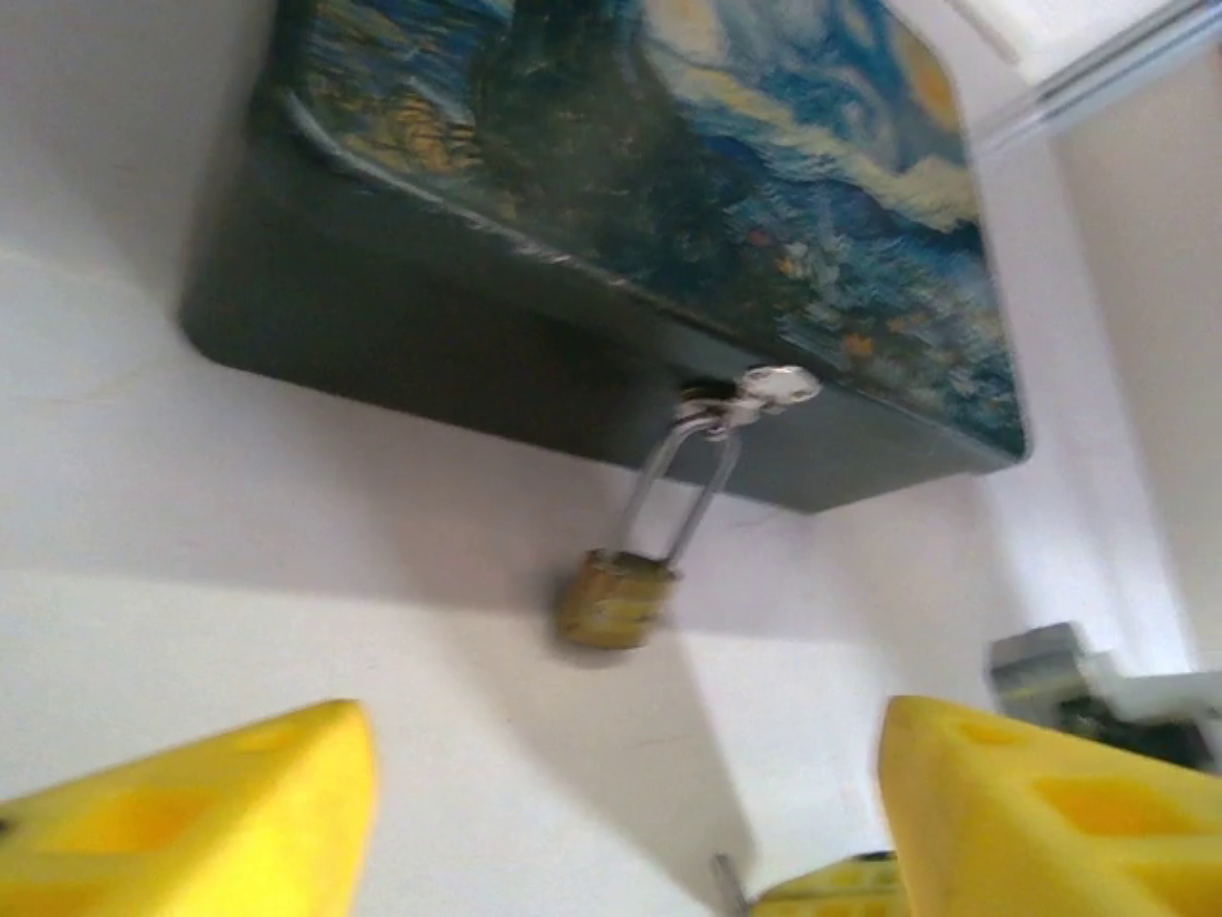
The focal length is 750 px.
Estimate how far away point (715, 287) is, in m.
0.164
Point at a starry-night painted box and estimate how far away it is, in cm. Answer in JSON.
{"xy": [527, 218], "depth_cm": 13.4}
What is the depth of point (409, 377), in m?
0.183
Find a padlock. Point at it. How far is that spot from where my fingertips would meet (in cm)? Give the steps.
Where the fingertips would meet: at (624, 737), depth ≈ 9.4 cm
Padlock: at (617, 597), depth ≈ 20.4 cm
Forward = object depth - fingertip depth = 20.4 - 9.4 = 11.0 cm
Right of the fingertips ≈ 0.0 cm
Down from the fingertips ≈ 0.3 cm
Distance = √(forward² + right² + down²) = √(11.0² + 0.0² + 0.3²) = 11.0 cm
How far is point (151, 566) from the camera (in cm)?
15.7
